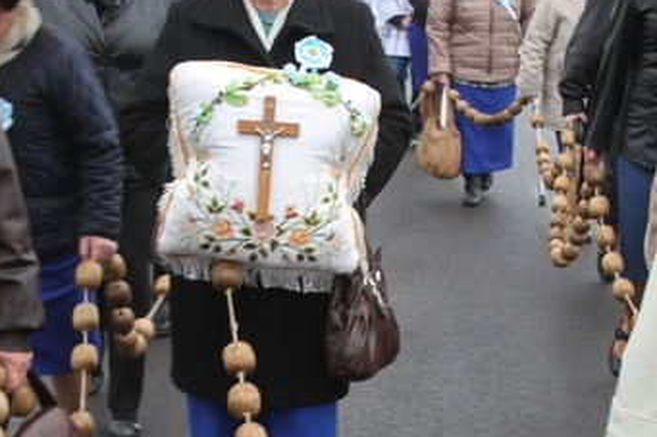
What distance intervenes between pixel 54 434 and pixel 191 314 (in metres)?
0.66

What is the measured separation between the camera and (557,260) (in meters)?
6.70

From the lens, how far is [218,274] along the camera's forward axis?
383 cm

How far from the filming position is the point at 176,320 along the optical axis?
4.13 m

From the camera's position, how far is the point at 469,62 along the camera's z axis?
996cm

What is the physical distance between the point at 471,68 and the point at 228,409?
6.30m

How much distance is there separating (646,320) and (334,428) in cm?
151

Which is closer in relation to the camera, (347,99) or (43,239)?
(347,99)

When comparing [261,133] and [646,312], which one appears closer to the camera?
[646,312]

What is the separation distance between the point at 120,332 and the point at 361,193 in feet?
4.14

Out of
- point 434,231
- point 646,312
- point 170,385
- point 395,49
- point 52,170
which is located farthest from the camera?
point 395,49

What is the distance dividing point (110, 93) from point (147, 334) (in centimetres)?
131

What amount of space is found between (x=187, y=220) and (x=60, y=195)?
1170 millimetres

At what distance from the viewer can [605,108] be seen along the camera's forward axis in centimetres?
563

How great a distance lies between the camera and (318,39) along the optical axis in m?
3.90

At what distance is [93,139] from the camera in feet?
15.3

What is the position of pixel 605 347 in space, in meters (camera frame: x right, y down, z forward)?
(1.33, 0.62, 7.07)

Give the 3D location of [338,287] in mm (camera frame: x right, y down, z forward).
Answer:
(25, 183, 3884)

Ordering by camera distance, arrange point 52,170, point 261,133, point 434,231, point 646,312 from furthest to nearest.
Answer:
point 434,231 → point 52,170 → point 261,133 → point 646,312

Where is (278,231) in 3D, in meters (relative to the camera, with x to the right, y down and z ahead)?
(-0.13, 0.03, 3.69)

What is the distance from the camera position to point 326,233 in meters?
3.68

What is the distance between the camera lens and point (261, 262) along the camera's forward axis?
148 inches

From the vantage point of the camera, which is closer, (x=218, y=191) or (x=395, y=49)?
(x=218, y=191)
